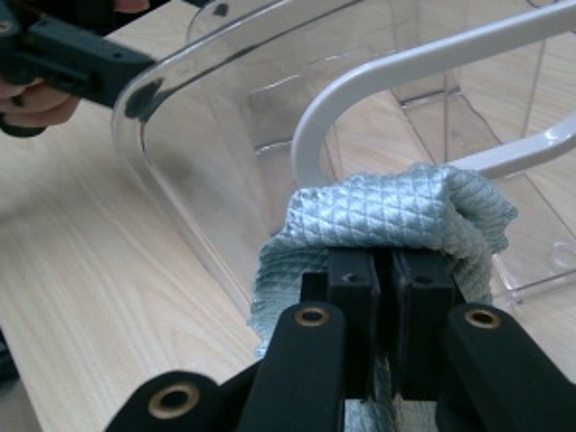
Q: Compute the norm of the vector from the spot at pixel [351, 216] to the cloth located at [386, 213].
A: Approximately 7 millimeters.
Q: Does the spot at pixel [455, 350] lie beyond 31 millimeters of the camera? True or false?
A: true
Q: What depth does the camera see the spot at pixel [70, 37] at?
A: About 151 millimeters from the camera.
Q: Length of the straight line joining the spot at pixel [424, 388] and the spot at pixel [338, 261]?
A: Close to 28 millimeters.
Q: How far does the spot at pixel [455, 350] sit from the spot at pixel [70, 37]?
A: Looks like 157 millimeters.
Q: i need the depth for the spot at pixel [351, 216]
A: I'd say 87 millimeters.
